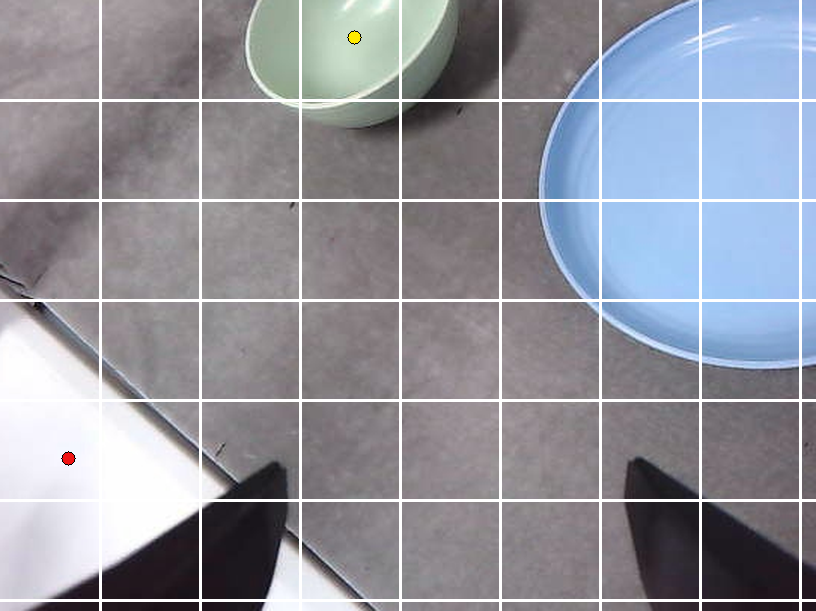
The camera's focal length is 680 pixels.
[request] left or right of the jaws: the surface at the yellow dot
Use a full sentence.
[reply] In this image, the surface at the yellow dot sits on the gripper's left.
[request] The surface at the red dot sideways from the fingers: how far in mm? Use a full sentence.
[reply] For the fingers to line up with the surface at the red dot, the hand should shift 244 mm to the left.
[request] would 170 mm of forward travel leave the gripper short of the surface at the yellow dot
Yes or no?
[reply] Yes.
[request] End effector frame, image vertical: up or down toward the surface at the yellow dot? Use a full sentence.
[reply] The gripper, to aim squarely at the surface at the yellow dot, must move in the image up.
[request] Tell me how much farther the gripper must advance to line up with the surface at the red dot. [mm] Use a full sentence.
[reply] The approach-axis offset between the TCP and the surface at the red dot is 266 mm.
